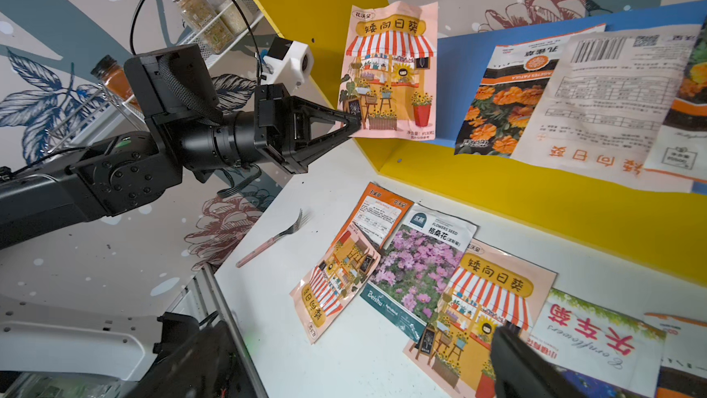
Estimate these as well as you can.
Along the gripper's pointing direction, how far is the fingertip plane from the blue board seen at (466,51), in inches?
Approximately 15.2 inches.

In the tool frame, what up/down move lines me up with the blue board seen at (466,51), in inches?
Up 2.6 inches.

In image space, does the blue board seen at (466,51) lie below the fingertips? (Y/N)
N.

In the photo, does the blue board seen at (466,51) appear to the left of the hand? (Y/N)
N

